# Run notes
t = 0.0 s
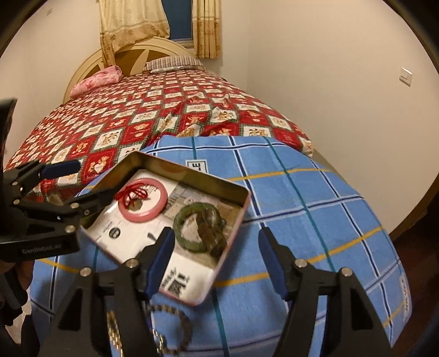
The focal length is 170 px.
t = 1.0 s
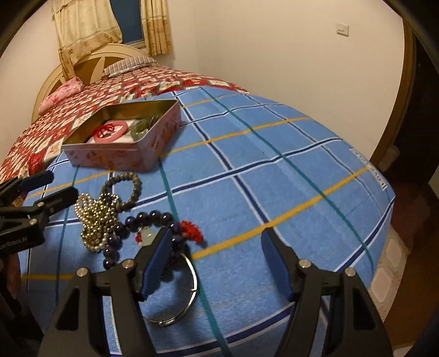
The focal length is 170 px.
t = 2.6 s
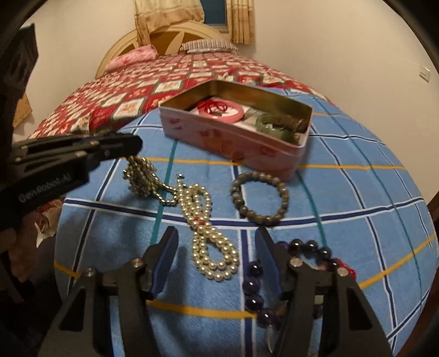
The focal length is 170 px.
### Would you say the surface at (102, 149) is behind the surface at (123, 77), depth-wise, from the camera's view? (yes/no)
No

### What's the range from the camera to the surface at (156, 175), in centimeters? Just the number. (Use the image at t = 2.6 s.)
17.3

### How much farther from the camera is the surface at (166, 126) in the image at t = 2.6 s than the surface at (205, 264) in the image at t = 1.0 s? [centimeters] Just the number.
9.3

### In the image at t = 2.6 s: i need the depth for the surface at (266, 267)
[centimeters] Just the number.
8.6

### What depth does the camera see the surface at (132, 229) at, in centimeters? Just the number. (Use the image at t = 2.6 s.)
13.5

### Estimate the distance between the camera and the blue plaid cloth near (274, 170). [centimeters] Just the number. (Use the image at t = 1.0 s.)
19.6

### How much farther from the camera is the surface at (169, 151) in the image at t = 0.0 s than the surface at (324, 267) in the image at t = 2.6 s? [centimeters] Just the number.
19.1

